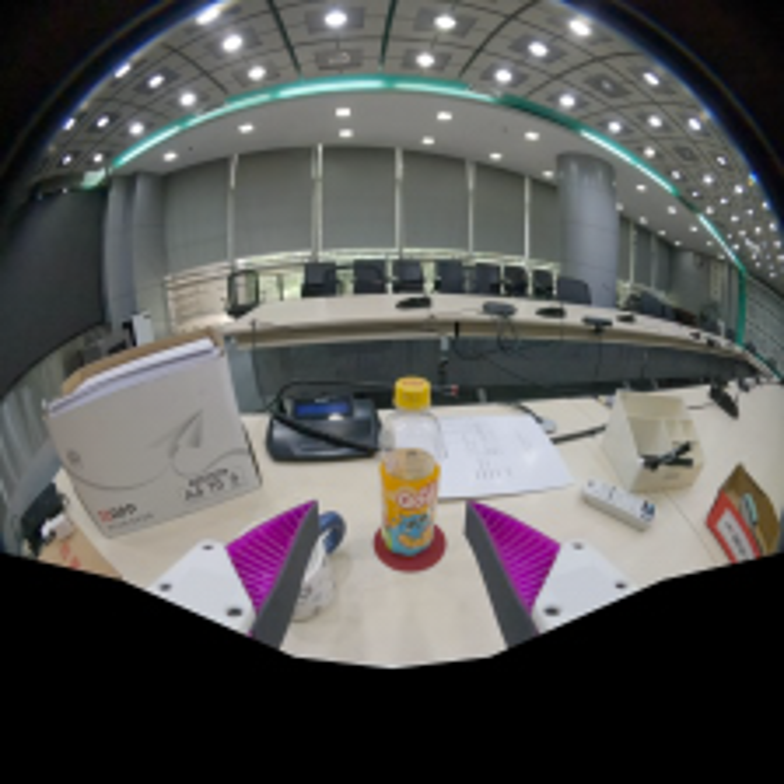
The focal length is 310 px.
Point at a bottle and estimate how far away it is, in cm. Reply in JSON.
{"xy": [411, 446], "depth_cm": 26.0}
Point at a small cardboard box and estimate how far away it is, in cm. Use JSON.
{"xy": [642, 425], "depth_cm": 41.6}
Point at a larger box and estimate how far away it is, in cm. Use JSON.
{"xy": [152, 435], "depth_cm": 28.9}
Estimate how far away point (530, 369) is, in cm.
202.4
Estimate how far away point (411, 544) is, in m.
0.31
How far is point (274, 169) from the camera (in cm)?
359.4
